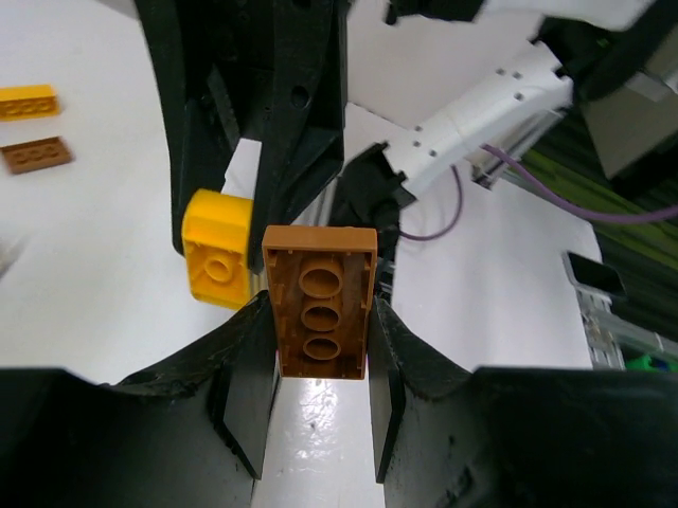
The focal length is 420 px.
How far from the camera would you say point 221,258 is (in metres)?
0.19

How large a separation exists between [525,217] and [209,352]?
84.5 centimetres

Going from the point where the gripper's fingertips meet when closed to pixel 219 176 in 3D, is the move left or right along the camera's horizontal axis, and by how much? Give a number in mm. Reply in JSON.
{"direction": "left", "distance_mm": 56}

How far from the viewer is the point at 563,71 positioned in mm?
404

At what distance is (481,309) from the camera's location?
0.64 meters

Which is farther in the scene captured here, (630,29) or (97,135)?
(97,135)

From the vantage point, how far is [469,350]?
1.941 ft

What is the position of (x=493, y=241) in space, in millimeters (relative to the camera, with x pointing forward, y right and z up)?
(742, 275, 29)

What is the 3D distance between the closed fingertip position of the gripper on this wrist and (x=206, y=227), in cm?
7.1

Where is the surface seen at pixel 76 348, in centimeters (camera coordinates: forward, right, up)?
(39.3, -25.0, -8.7)

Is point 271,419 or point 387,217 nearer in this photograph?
point 271,419

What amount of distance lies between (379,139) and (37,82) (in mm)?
506

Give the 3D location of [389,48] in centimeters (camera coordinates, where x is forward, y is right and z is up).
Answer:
(67.0, 8.1, 34.0)

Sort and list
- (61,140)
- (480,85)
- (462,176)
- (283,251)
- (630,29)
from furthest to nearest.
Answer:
(462,176) → (61,140) → (480,85) → (630,29) → (283,251)

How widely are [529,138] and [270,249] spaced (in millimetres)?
721

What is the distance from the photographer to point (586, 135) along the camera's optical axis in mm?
3390

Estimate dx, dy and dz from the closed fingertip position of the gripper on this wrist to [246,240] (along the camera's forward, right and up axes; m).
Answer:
(0.034, -0.035, 0.024)

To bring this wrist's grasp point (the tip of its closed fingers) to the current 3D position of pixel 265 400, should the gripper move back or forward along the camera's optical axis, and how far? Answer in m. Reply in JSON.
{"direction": "back", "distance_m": 0.031}

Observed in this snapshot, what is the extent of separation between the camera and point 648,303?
8.156ft

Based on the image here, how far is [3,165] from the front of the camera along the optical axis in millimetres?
452

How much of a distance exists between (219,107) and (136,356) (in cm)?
30.6

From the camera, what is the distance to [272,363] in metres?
0.13

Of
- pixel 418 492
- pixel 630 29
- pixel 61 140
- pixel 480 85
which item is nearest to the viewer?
pixel 418 492

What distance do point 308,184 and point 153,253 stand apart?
0.33 m

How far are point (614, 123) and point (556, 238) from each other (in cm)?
306.6

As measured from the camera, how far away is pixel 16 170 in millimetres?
448

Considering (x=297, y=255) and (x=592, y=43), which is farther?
(x=592, y=43)
